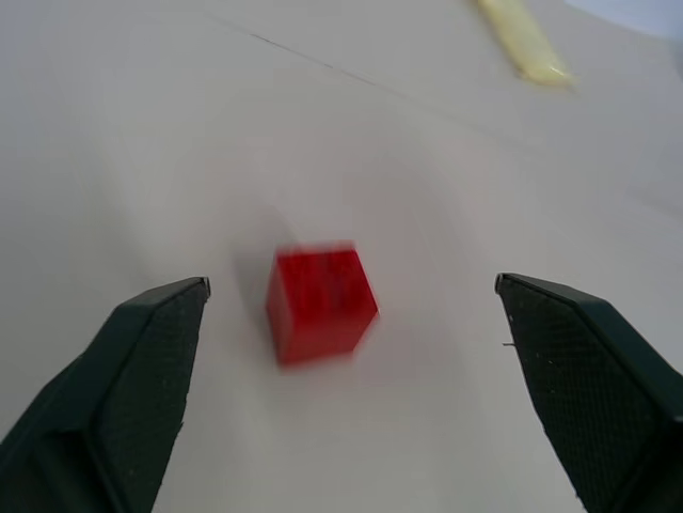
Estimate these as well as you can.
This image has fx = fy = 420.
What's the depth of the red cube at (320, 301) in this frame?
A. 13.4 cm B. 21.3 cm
A
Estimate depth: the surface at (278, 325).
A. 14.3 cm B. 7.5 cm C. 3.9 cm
A
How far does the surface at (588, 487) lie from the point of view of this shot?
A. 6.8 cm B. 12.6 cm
A
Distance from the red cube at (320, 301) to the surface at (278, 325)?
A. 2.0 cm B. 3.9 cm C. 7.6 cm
A
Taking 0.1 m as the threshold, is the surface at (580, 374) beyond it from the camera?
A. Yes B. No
B
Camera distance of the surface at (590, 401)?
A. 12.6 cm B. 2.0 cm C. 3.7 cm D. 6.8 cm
D
